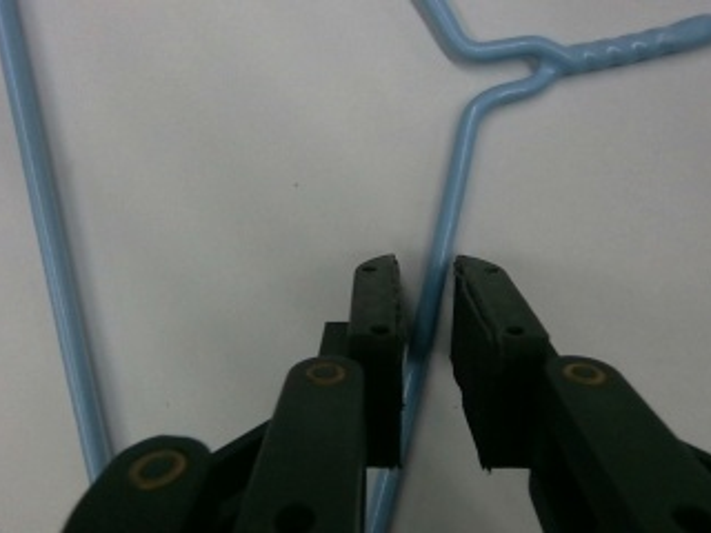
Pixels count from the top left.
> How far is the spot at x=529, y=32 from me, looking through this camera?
10.3 centimeters, roughly.
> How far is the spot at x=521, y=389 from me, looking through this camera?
6.8 centimeters, roughly.
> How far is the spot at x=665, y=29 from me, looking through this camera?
9.9 centimeters, roughly.
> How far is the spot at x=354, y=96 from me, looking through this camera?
10.8 centimeters, roughly.
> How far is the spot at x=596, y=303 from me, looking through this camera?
10.4 centimeters, roughly.
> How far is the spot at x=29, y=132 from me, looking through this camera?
11.6 centimeters, roughly.
